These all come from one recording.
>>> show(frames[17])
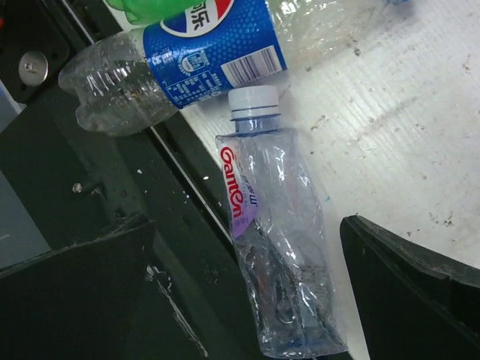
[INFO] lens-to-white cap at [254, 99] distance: 0.200 m
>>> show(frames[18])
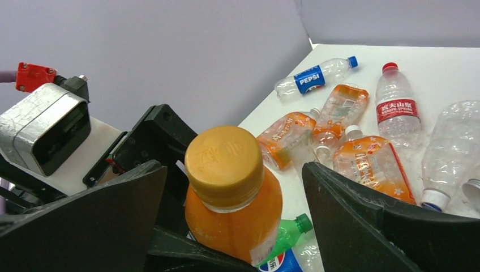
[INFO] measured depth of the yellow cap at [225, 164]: 0.115 m
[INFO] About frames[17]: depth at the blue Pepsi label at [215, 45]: 0.185 m
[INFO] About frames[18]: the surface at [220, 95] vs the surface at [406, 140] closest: the surface at [406, 140]
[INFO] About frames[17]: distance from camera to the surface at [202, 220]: 0.251 m
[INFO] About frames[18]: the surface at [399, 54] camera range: 0.632 m
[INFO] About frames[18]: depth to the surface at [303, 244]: 0.408 m
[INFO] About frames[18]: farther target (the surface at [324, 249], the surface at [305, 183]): the surface at [305, 183]
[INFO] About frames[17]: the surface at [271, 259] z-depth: 0.211 m
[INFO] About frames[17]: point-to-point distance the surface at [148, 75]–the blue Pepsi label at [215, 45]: 0.046 m
